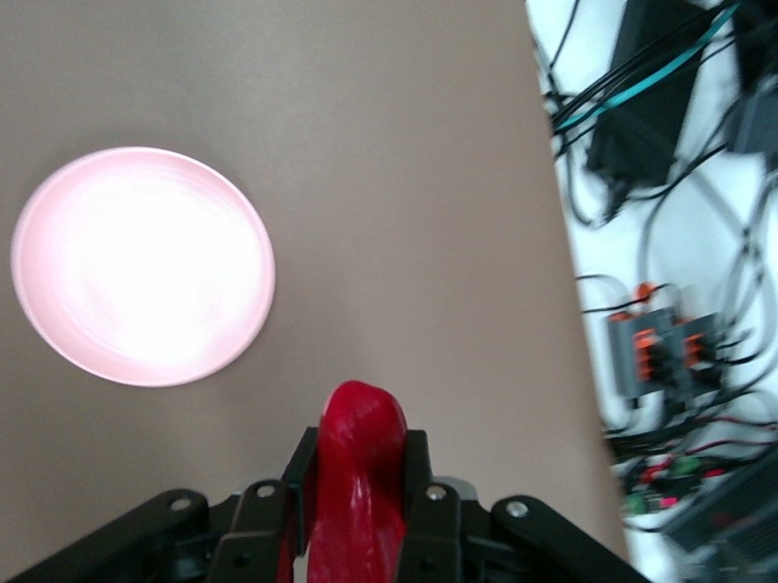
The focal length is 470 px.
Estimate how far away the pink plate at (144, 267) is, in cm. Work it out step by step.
True size ≈ 19.8 cm
Edge pixels: (143, 148), (143, 385)
Size in the image = 385 − 148 = 237 px
Depth = focal length × true size ÷ size in the image = 470 × 19.8 ÷ 237 = 39.3 cm
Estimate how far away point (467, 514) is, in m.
0.116
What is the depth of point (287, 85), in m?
0.416
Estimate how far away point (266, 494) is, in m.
0.116
